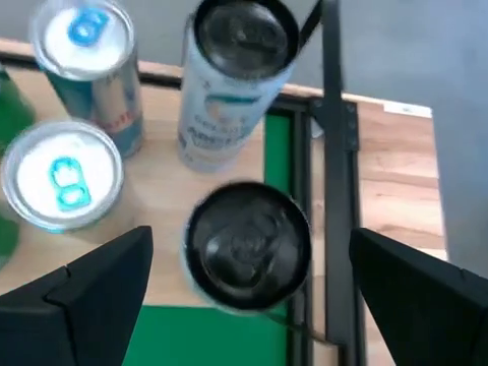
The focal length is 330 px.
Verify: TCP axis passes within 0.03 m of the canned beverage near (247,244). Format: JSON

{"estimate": true}

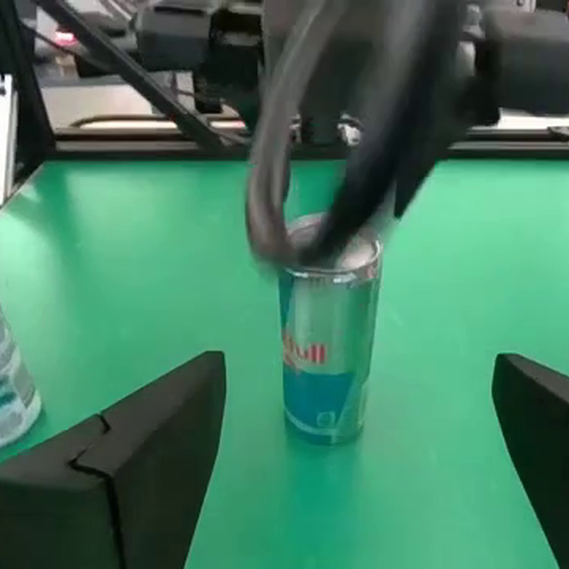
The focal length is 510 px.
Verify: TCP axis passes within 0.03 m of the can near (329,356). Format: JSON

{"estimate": false}

